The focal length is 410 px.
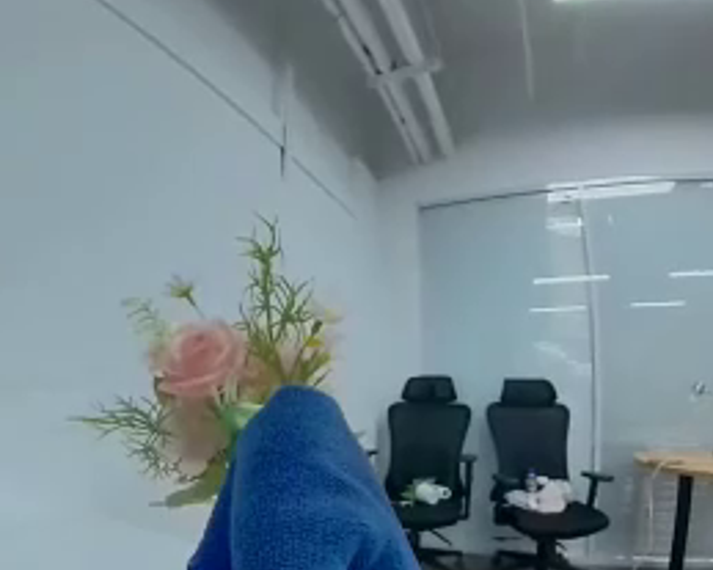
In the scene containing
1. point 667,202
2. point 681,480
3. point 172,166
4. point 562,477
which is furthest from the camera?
point 667,202

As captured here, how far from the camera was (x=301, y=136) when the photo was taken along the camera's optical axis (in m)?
2.024

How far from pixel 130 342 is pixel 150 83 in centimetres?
78.6

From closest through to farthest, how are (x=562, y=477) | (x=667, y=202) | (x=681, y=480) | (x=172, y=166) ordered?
(x=172, y=166)
(x=681, y=480)
(x=562, y=477)
(x=667, y=202)

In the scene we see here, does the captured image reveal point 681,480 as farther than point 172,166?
Yes

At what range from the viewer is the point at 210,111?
140.4cm

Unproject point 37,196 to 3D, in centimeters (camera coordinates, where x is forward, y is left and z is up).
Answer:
(77.8, 69.0, 22.8)

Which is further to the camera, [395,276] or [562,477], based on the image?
[395,276]

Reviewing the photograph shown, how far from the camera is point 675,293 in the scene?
2.237 meters

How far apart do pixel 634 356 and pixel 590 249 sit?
68.4cm

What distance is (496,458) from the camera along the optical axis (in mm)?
2134

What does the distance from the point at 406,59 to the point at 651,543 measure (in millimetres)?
2987

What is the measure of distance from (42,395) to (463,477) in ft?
6.993

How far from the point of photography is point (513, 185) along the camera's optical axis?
8.923 feet

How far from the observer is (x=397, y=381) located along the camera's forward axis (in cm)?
266.6

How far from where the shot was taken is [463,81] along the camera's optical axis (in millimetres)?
2981

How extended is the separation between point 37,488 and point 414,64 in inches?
90.03

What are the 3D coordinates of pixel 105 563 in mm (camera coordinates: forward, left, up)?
(726, 586, -638)

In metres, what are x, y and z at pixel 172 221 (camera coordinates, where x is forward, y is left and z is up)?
(1.163, 0.531, 0.201)

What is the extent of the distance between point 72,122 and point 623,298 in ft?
8.955

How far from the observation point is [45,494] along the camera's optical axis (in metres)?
0.648

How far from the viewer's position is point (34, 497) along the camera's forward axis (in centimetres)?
62.5

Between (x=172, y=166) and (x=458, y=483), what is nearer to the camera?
(x=172, y=166)
